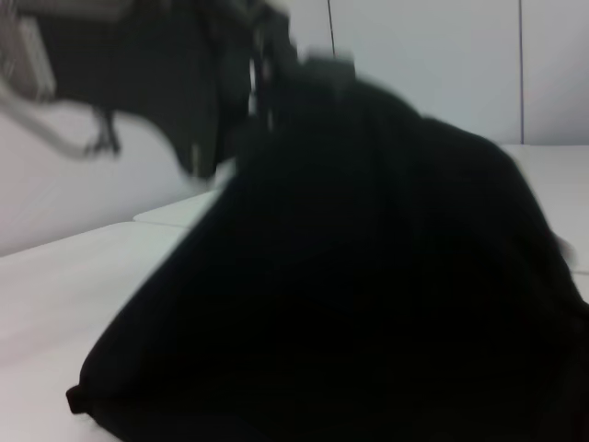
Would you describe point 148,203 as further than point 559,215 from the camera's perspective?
Yes

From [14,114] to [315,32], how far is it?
2.082ft

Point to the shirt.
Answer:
(350,276)

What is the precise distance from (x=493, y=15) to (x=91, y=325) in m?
0.857

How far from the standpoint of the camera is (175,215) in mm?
862

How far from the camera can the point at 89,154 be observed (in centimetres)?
84.3

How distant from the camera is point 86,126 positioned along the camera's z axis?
0.834 meters

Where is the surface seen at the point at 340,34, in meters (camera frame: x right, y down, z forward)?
(0.086, -0.401, 1.197)

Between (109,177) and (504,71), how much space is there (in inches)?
27.69

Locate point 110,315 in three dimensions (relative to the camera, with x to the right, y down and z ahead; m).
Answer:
(-0.164, 0.081, 0.487)

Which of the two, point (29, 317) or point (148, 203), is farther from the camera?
point (148, 203)

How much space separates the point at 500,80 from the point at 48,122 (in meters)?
0.759

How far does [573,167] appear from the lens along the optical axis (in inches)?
31.78

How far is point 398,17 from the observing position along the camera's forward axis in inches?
43.31

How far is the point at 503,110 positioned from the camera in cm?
102.9

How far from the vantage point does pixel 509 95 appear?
1.014 m

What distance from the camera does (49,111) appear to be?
2.595ft

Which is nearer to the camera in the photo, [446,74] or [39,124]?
[39,124]
